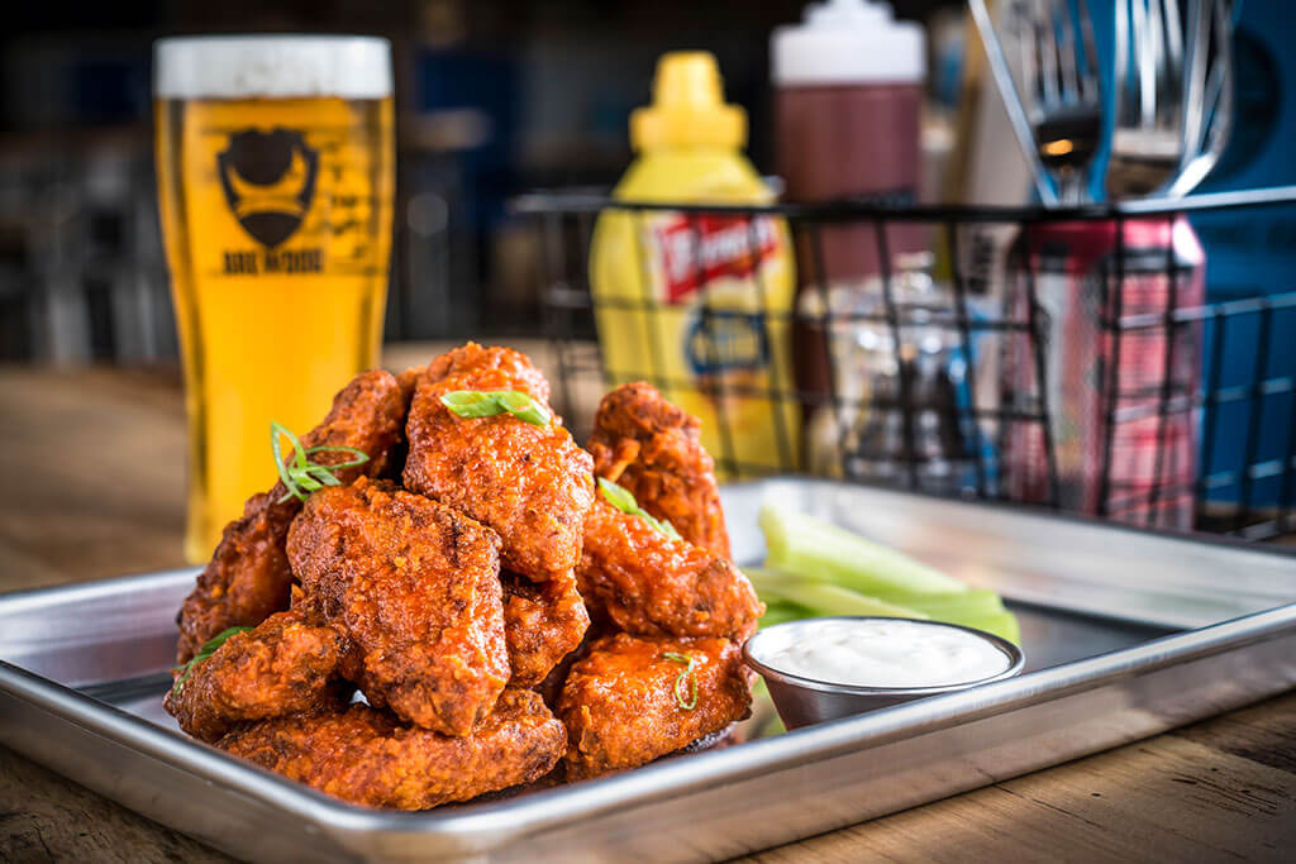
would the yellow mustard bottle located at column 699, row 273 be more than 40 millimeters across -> Yes
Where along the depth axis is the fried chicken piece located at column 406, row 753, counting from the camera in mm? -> 532 millimeters
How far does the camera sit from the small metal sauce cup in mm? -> 565 millimeters
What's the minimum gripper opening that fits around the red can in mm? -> 68 millimeters
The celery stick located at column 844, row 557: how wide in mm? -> 16 millimeters
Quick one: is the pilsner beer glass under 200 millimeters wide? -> Yes
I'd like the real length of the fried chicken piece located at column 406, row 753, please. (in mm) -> 83 millimeters
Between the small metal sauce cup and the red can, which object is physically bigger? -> The red can
